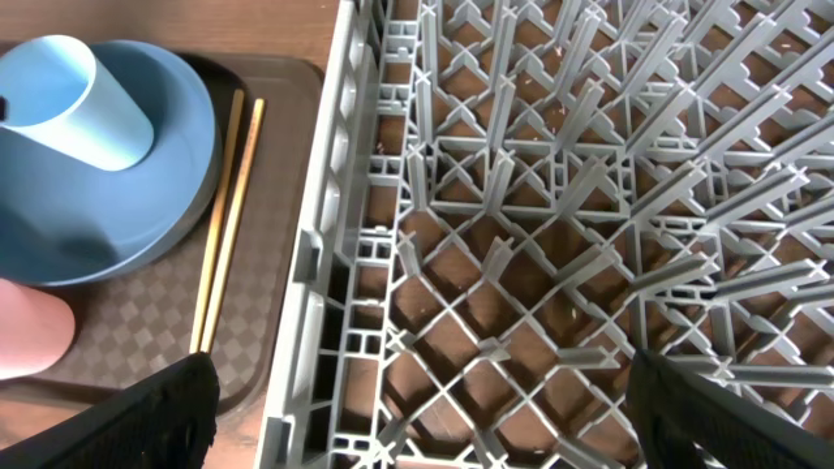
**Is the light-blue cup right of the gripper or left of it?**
left

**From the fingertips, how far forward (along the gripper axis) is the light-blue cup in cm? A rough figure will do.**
21 centimeters

